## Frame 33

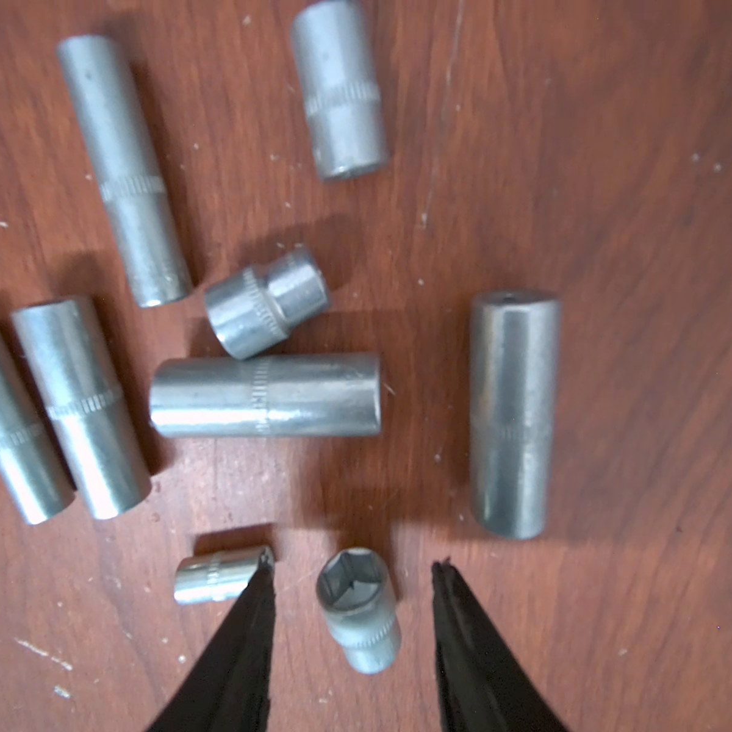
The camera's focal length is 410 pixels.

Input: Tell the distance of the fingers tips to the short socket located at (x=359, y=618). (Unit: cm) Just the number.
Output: 0.5
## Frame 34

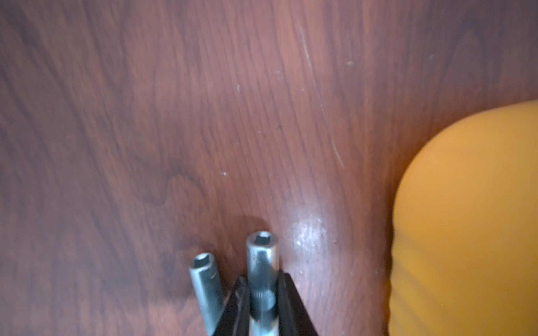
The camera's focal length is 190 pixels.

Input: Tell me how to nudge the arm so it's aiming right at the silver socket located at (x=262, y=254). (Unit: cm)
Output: 0.2 to the left; 2.2 up
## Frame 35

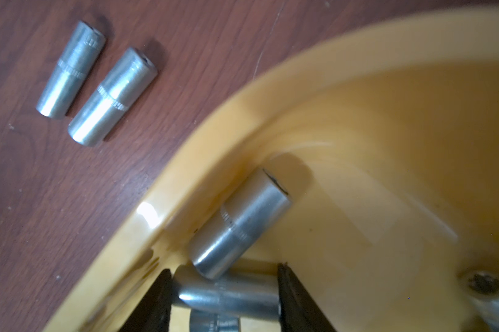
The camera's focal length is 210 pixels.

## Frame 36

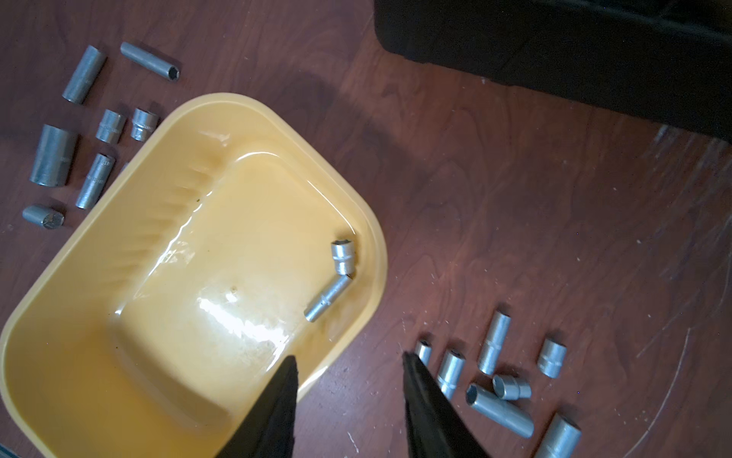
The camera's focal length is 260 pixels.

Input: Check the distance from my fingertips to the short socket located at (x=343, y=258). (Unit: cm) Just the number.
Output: 10.6
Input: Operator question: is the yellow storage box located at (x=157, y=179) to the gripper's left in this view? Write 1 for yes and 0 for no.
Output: 1
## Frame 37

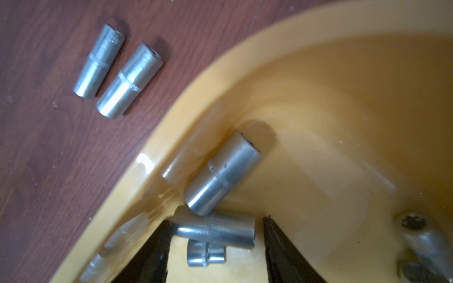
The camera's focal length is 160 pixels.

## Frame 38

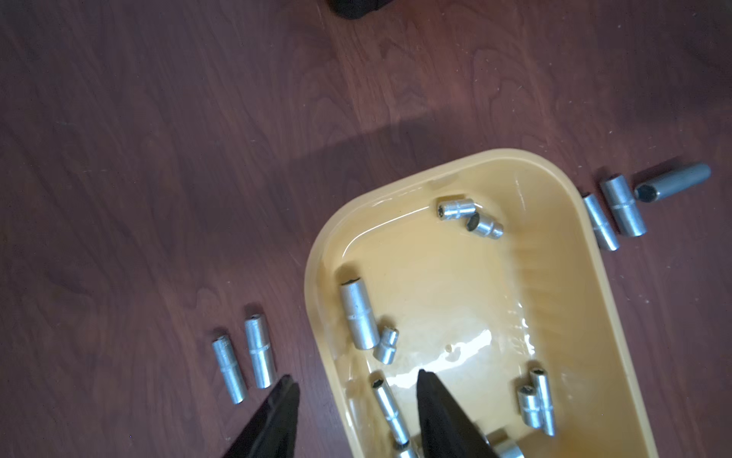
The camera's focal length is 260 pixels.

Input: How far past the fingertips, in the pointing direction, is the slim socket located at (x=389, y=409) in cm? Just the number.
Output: 5.5
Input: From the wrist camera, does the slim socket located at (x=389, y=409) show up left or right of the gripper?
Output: right
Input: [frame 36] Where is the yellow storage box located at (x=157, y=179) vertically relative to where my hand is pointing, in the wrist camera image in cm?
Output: 3.6 up
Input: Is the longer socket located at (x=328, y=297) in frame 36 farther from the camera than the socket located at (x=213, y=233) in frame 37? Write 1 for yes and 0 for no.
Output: 1
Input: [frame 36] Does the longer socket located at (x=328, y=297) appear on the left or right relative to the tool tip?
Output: left
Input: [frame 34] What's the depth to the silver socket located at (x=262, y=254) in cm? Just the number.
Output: 8.1
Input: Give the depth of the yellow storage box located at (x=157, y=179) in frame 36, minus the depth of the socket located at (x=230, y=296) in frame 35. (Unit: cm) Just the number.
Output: 8.6
